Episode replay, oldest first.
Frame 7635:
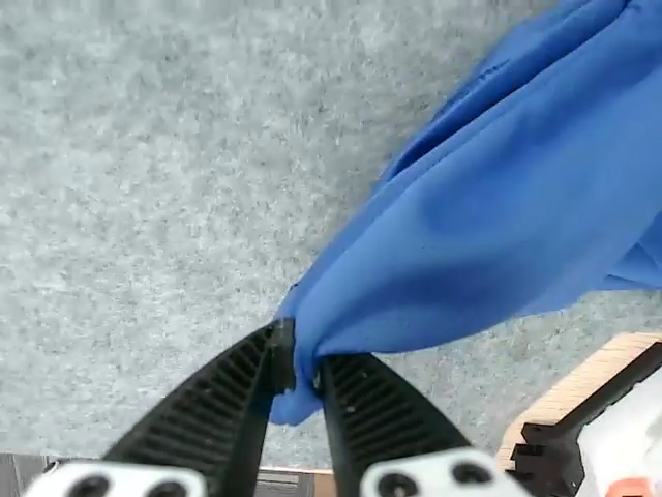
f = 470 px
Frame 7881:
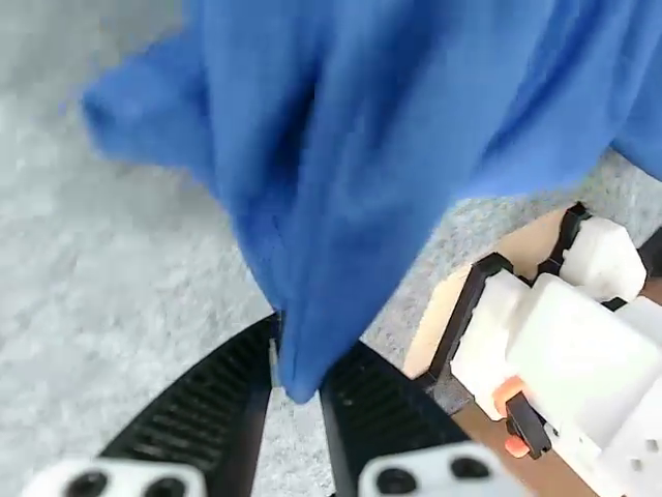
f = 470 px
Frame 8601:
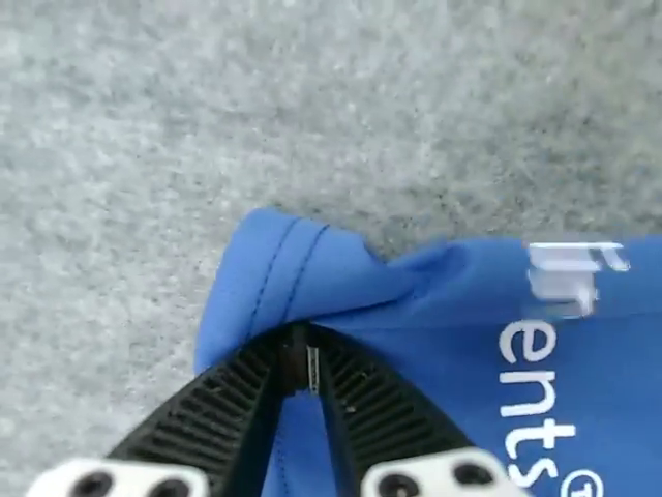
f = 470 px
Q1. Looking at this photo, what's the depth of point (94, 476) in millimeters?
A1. roughly 74 millimetres

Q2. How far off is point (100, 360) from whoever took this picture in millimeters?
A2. roughly 123 millimetres

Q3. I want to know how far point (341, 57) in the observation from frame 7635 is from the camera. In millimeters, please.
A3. roughly 153 millimetres

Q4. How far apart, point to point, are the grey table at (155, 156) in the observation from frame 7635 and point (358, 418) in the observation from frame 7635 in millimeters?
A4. roughly 117 millimetres

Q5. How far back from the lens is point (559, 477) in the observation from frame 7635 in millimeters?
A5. roughly 235 millimetres

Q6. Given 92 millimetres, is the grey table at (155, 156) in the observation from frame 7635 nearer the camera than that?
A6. no

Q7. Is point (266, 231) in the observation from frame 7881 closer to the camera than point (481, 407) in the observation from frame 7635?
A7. yes

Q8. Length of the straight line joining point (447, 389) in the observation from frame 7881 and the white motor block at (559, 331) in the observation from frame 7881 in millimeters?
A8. roughly 67 millimetres

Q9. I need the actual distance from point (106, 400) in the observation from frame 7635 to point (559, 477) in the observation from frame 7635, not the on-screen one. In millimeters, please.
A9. roughly 221 millimetres

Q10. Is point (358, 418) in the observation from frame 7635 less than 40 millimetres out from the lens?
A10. no

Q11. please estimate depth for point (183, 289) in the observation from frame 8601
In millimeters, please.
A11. roughly 116 millimetres

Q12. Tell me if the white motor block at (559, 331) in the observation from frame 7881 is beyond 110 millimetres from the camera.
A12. yes

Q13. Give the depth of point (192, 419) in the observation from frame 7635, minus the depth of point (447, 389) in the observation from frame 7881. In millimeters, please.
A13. -146 millimetres

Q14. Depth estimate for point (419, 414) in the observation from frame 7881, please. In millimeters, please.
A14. roughly 91 millimetres

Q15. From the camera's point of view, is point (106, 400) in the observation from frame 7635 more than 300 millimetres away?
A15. no

